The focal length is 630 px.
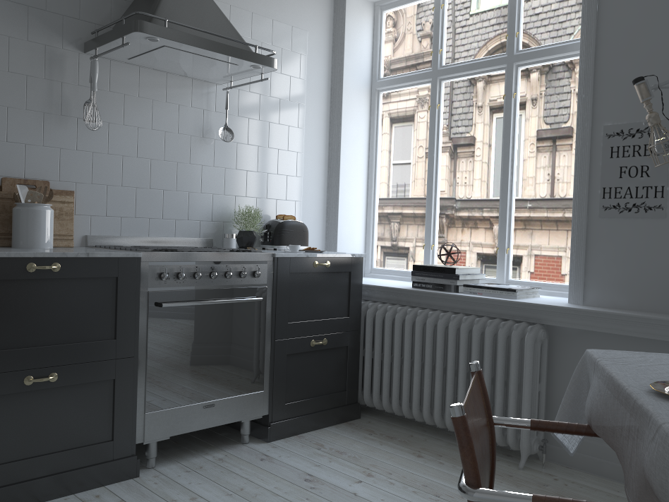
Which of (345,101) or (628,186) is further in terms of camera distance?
(345,101)

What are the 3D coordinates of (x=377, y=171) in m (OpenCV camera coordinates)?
(0.32, -0.59, 4.64)

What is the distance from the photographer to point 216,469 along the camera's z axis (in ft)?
9.87

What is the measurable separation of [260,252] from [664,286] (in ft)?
6.62

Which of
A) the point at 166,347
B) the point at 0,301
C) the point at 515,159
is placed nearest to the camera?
the point at 0,301

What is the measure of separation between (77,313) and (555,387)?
93.9 inches

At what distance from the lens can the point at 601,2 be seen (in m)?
3.12

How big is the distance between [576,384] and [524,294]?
5.39 feet

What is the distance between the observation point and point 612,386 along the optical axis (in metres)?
1.46

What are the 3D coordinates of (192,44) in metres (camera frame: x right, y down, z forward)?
(-0.69, -1.00, 3.04)

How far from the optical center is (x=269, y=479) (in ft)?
9.52

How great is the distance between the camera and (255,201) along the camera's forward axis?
4.06m

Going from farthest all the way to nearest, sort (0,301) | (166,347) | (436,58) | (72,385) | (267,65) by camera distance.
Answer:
1. (436,58)
2. (267,65)
3. (166,347)
4. (72,385)
5. (0,301)

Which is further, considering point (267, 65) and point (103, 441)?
point (267, 65)

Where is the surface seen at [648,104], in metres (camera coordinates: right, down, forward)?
(1.36, -0.63, 2.72)

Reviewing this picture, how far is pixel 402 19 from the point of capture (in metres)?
4.49

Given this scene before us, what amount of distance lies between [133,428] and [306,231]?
169cm

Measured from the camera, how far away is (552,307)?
3.12 m

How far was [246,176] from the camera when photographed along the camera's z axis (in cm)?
400

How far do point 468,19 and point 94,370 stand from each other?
10.2 ft

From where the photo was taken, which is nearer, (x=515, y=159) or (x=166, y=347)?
(x=166, y=347)

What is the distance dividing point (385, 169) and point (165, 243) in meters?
1.77

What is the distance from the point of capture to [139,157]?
348 centimetres
